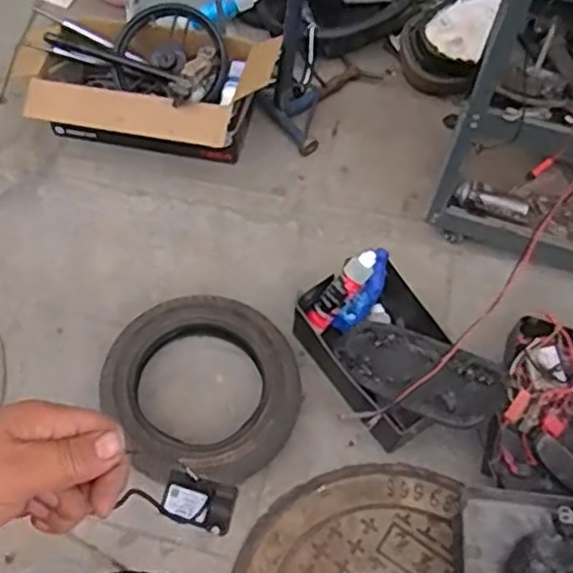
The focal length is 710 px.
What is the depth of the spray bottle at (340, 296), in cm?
136.0
